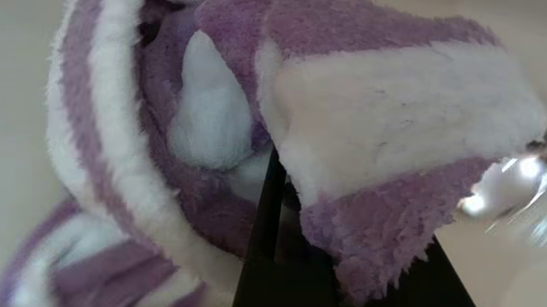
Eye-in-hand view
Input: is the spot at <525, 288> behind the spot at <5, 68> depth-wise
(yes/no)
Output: yes
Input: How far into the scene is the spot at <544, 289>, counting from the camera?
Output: 233 mm
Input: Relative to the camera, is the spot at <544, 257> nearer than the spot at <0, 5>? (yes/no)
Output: no
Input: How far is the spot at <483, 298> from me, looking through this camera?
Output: 232 mm
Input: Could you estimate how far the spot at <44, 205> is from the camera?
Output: 205 mm
